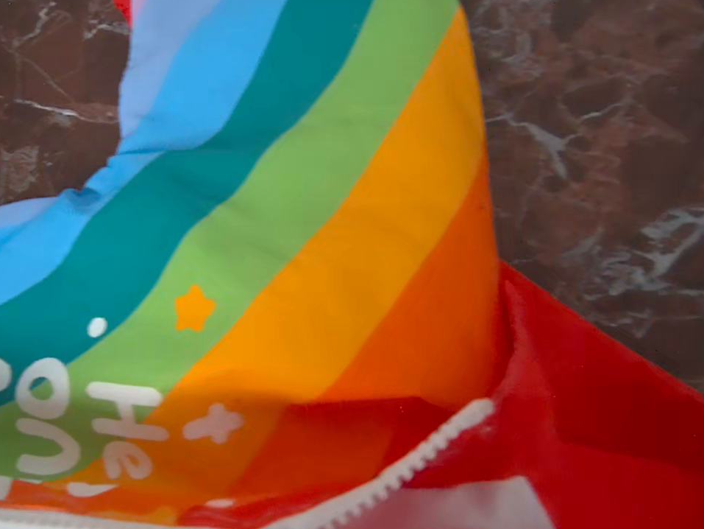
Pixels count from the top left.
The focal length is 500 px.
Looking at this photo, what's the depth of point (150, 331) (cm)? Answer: 16.9
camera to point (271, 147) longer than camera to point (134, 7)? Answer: no
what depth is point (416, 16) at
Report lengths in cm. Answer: 23.0
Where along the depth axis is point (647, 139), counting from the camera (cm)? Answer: 25.6
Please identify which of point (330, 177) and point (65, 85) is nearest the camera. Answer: point (330, 177)
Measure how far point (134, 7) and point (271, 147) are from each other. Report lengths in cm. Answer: 11.1
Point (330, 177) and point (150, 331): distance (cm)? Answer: 8.6
